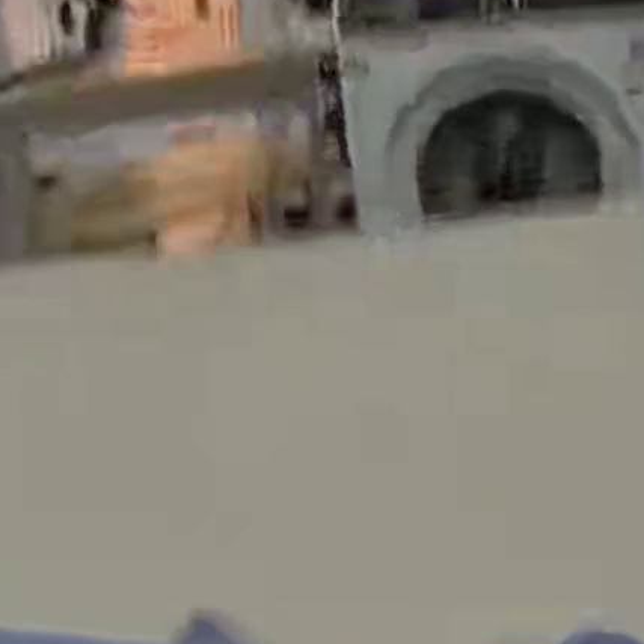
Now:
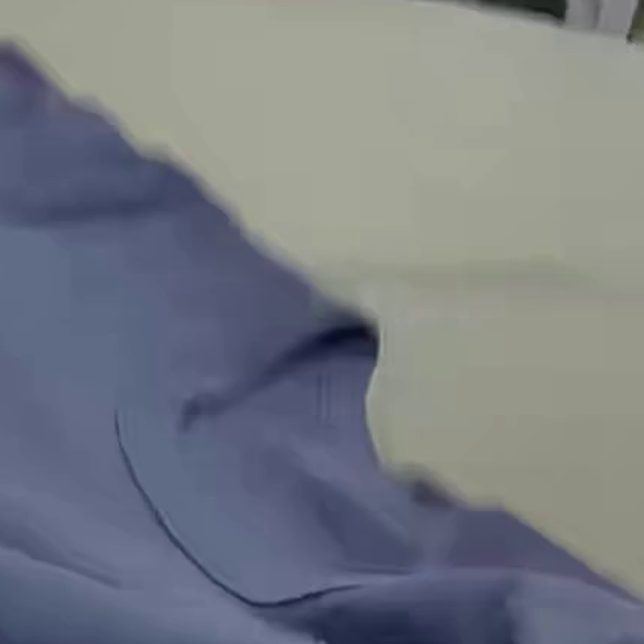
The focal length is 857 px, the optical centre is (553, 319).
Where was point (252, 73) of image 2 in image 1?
[339, 457]
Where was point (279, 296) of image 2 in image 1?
out of view
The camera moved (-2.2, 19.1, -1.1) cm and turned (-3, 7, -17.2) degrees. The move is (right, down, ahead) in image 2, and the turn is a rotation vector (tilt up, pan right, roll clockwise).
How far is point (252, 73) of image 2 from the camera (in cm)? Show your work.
Same point in image 1: (339, 457)
Lens distortion: too large to triangulate
Depth: about 59.5 cm
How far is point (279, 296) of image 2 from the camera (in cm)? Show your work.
Same point in image 1: out of view, so can't triangulate
Depth: about 31.3 cm
